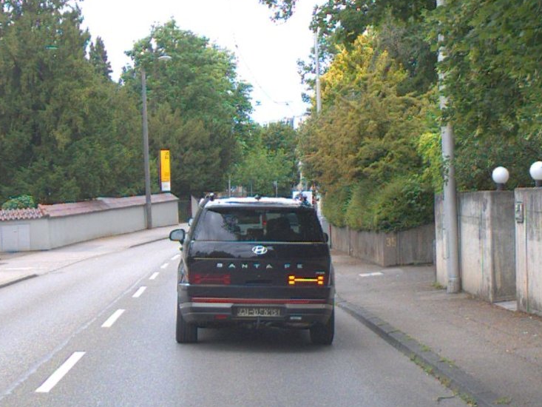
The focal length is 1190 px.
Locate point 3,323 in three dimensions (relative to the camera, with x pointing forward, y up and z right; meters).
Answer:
(19.14, -1.85, -4.31)

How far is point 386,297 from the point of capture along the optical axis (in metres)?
22.2

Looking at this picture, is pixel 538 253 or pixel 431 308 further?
pixel 431 308

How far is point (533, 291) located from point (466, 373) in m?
4.60

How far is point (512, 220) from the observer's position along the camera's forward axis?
17.7 m

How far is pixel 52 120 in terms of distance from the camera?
5790 cm

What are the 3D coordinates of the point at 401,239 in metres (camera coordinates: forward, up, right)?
(28.78, -0.82, 3.13)

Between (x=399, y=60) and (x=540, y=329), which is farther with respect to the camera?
(x=399, y=60)

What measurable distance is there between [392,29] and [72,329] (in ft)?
31.1

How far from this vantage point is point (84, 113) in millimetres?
57887

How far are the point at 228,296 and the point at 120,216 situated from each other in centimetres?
5261

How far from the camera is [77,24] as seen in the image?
201ft

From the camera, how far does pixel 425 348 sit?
1377 centimetres

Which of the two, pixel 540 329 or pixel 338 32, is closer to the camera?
pixel 540 329

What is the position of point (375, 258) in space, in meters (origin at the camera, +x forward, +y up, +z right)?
(30.57, -1.35, 2.67)

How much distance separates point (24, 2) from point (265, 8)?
119ft

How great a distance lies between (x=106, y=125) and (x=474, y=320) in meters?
48.8

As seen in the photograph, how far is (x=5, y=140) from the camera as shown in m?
62.0

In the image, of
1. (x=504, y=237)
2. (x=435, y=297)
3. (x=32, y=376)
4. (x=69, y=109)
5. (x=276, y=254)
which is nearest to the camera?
(x=32, y=376)

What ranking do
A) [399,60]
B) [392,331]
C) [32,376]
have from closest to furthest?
[32,376] → [392,331] → [399,60]

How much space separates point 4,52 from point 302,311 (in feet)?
161

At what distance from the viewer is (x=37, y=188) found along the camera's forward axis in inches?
2297

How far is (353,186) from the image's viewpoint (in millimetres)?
32107
